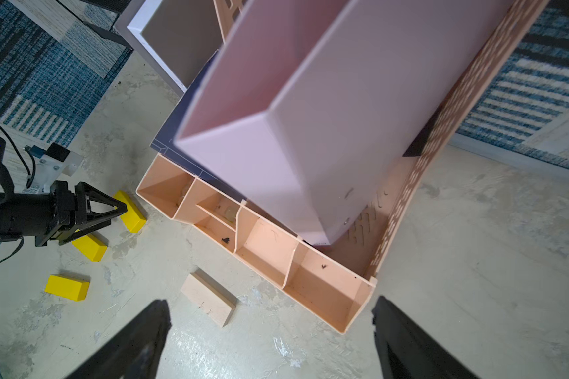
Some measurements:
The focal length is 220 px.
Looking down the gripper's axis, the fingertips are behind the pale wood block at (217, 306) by 16.2 centimeters.
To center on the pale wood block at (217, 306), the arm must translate left.
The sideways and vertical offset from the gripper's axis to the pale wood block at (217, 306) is 8.0 centimeters to the left and 20.2 centimeters down.
